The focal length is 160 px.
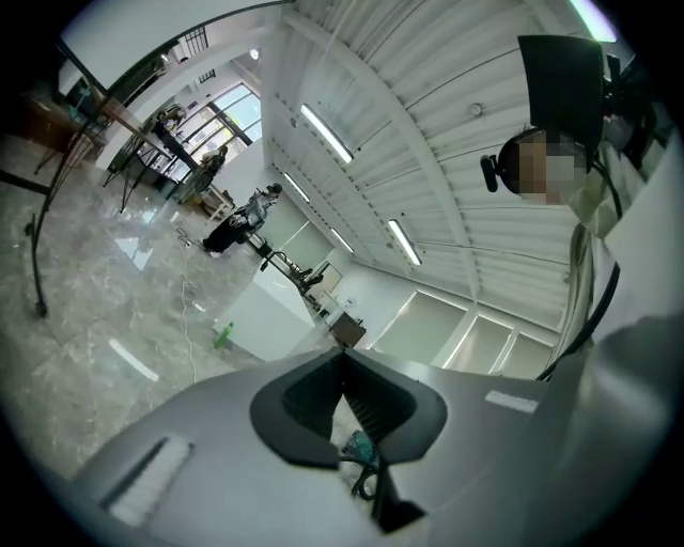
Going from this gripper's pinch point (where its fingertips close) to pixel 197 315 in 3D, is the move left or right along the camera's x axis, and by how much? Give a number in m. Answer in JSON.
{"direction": "left", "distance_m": 1.177}

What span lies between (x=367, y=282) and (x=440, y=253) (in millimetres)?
2532

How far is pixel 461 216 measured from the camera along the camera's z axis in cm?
192.9

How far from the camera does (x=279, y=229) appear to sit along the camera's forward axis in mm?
4736

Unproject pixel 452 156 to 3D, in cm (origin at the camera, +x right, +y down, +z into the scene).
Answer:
(127.2, -129.6, 138.2)

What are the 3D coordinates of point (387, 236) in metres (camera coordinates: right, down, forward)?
(1.149, -0.831, 3.817)

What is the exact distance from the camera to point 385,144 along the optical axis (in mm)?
1912

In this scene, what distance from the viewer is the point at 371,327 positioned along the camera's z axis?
4.227m

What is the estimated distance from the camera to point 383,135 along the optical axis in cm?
179.5

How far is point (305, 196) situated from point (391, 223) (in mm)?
3188

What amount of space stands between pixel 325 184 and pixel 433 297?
13.572 ft

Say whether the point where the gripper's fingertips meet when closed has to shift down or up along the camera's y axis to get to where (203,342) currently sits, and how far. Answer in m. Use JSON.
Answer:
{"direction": "down", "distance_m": 0.465}

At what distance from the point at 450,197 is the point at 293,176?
176.78 inches

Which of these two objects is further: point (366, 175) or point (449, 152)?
point (366, 175)

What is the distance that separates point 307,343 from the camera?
98.99 inches

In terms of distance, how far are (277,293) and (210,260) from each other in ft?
4.901

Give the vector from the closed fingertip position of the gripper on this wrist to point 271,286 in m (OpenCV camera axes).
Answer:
(-0.649, 0.101, 1.328)

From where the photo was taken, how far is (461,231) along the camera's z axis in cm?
202.7

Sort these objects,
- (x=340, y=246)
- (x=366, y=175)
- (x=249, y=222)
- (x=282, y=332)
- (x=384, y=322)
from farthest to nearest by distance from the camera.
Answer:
(x=340, y=246), (x=384, y=322), (x=366, y=175), (x=249, y=222), (x=282, y=332)

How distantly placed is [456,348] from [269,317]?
3.283 m

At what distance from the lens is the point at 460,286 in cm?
309.2

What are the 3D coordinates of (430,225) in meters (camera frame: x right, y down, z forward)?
(1.578, -0.785, 2.574)

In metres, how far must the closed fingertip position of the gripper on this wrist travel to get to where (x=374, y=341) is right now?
4.288

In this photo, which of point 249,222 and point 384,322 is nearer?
point 249,222

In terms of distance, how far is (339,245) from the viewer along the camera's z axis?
16.397 ft

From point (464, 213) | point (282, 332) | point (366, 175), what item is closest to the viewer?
point (282, 332)
